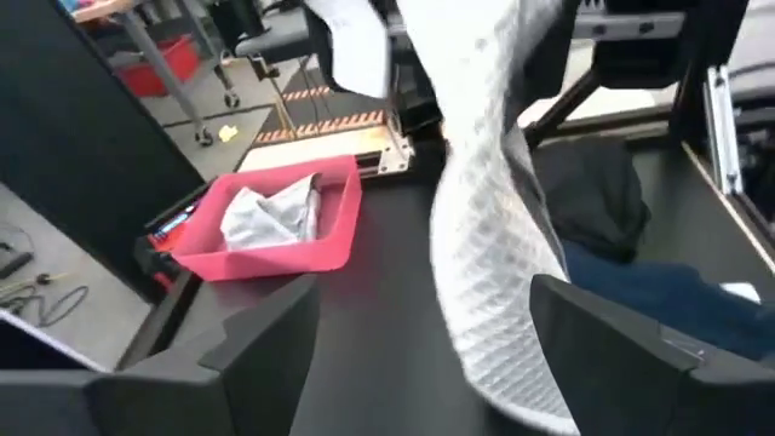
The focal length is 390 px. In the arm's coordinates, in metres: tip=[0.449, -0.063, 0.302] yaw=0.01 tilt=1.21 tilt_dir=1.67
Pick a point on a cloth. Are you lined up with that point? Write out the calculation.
Cloth: at (585, 170)
Spot straight below the gripper: below the image
Gap right in the image ≈ 0.180 m
Gap up in the image ≈ 0.337 m
Image right, in the arm's axes = (cos(yaw), sin(yaw)) = (cos(0.01), sin(0.01)) = (1.000, 0.010)
Image up, in the arm's axes = (-sin(yaw), cos(yaw)) = (-0.010, 1.000)
Move = gap right * image right + gap up * image up = 0.180 * (1.000, 0.010) + 0.337 * (-0.010, 1.000) = (0.177, 0.339) m
New position = tip + move = (0.449, -0.063) + (0.177, 0.339) = (0.626, 0.276) m
Length of the move = sqrt(0.177^2 + 0.339^2) = 0.382 m
Lined up (within 0.02 m)? 0.382 >= 0.02, so no
